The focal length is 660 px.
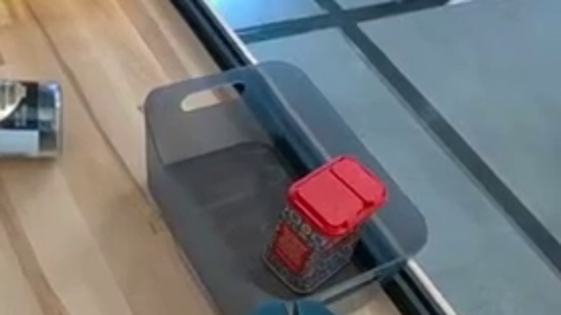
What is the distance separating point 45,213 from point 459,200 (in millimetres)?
1502

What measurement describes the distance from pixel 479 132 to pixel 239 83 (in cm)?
164.0

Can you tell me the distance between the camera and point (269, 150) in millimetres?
583

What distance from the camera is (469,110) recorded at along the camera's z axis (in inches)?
83.04

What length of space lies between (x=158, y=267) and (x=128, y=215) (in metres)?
0.052

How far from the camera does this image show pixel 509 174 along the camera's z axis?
1954mm

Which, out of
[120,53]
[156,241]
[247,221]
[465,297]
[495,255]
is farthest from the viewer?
[495,255]

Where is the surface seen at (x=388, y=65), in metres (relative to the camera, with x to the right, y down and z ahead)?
(0.340, -0.287, 2.166)

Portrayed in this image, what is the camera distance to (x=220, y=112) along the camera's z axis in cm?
54.7

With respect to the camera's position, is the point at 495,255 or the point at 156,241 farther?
the point at 495,255

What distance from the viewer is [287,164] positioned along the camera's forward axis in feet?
1.881

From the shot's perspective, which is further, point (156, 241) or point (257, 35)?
point (257, 35)

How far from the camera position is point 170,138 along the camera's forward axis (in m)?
0.522

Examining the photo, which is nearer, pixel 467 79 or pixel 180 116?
pixel 180 116

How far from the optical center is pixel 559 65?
2394 mm

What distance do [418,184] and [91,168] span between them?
141.7 centimetres

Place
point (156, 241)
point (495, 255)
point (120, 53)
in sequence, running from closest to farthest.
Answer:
point (156, 241), point (120, 53), point (495, 255)

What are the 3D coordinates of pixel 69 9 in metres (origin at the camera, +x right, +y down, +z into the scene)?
(-0.206, -0.144, 0.649)

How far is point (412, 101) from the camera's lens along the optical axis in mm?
2076

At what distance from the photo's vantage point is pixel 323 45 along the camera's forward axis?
216.3 centimetres

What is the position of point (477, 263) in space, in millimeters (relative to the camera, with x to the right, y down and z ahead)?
(501, 273, 1696)

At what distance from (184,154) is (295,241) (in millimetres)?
144

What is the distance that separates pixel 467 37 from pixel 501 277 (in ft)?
3.278
